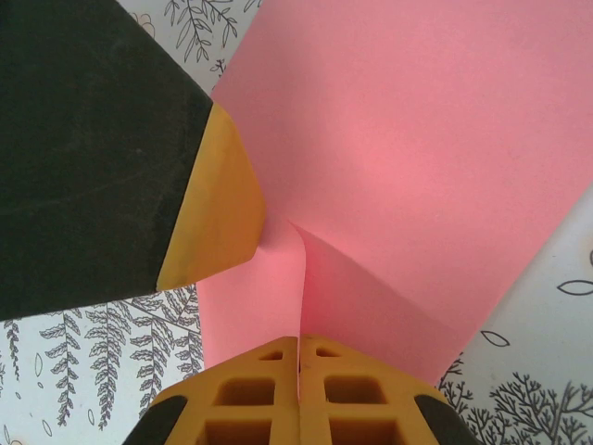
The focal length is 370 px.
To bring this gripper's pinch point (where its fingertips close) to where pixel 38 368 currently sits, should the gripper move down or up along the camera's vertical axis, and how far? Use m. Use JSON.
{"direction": "down", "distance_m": 0.021}

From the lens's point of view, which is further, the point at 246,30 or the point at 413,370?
the point at 246,30

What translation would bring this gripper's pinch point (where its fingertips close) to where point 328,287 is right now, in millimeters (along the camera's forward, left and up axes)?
(1, -7, 17)

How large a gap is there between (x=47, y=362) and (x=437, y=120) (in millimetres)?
155

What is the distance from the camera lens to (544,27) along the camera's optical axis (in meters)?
0.081

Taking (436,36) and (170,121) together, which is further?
(436,36)

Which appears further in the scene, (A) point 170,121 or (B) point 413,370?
(B) point 413,370

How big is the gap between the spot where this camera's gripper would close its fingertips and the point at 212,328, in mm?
29

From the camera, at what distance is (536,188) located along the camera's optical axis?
0.079 meters

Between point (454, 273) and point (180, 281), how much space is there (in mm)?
60

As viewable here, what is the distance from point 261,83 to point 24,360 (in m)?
0.137

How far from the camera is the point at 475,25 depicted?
0.285 ft

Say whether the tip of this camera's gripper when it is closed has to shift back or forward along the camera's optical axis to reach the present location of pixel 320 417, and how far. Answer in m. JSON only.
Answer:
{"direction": "back", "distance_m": 0.035}

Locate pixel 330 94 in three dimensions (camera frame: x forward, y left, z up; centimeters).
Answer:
(10.0, -0.9, 3.5)

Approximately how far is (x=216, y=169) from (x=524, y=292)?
0.070 m

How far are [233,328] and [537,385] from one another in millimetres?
75

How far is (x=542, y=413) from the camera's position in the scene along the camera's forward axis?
7.5 cm

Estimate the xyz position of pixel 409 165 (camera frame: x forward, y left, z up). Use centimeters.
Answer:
(9.0, -2.8, 1.4)

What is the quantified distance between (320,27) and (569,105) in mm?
65

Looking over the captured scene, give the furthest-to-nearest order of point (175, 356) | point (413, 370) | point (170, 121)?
point (175, 356) > point (413, 370) > point (170, 121)

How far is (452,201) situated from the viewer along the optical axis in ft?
0.281

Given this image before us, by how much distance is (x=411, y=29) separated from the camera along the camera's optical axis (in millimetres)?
93

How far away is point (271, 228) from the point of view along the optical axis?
10.3cm

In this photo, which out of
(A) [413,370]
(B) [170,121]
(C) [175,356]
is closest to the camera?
(B) [170,121]

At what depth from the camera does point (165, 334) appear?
11.4 centimetres

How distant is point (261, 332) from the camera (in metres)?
0.101

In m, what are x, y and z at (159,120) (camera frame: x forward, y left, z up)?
(0.061, 0.023, 0.017)
